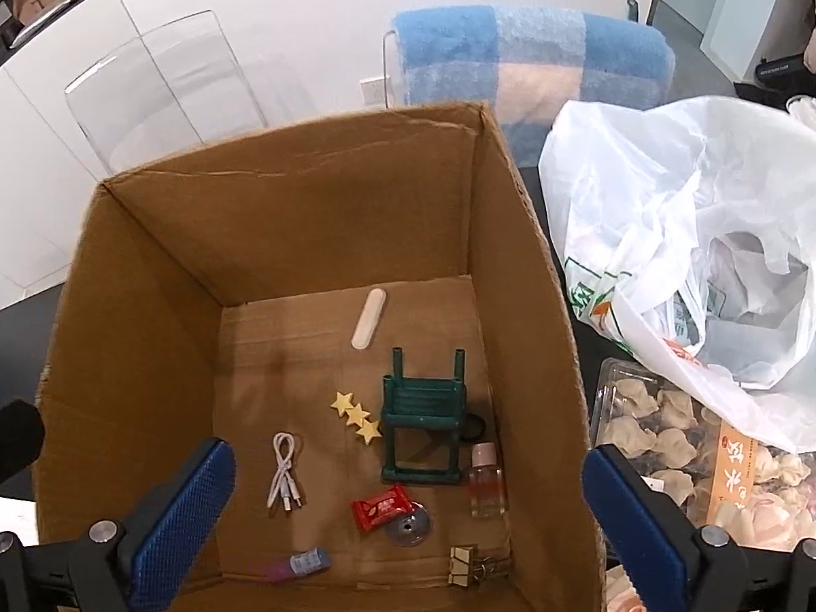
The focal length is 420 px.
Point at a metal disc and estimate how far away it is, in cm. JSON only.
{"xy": [409, 530], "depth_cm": 31.1}
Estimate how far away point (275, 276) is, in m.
0.37
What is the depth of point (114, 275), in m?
0.24
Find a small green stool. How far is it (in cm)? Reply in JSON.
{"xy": [425, 420], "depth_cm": 30.1}
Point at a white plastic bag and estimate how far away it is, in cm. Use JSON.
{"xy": [712, 213], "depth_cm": 32.6}
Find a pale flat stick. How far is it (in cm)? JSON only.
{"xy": [370, 319], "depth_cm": 38.6}
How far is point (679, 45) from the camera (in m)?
1.67
